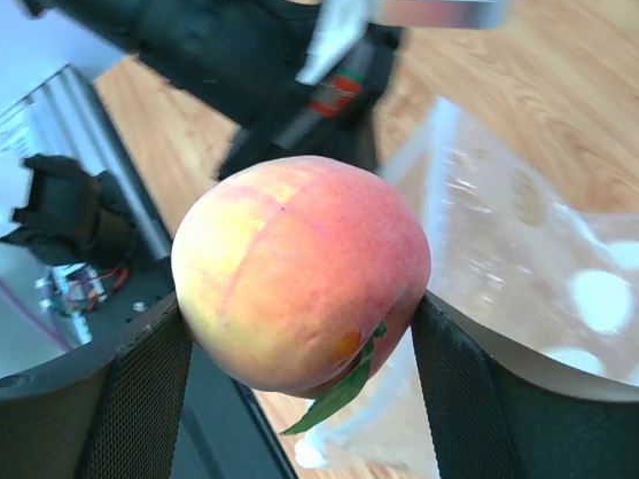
<question>From the camera's point of view, how much farther is the spot at pixel column 7, row 108 than the spot at pixel column 233, row 10? Answer in centimeters. A rough figure will do.</question>
<answer>Approximately 45 cm.</answer>
<question>Can you tell how far the spot at pixel column 162, row 343 is from the camera? Answer in centimeters. A rough figure will do.</question>
<answer>Approximately 11 cm.</answer>
<question>Which is closest to the camera between the spot at pixel column 78, row 71 and the spot at pixel column 490, row 47?</question>
<answer>The spot at pixel column 490, row 47.</answer>
<question>is the spot at pixel column 88, row 356 nearer to camera compared to the spot at pixel column 174, row 15
Reply YES or NO.</question>
<answer>YES.</answer>
<question>Now find how far the spot at pixel column 78, row 71 is from the spot at pixel column 490, row 47. Answer in centimeters. A rough figure will do.</question>
<answer>Approximately 55 cm.</answer>
<question>how far away is the spot at pixel column 88, row 356 from the spot at pixel column 233, row 10
Answer in centimeters. A rough figure will do.</question>
<answer>Approximately 13 cm.</answer>
<question>Any idea how far the spot at pixel column 162, row 343 is from the spot at pixel column 174, row 15? Answer in centimeters. A rough figure will do.</question>
<answer>Approximately 12 cm.</answer>
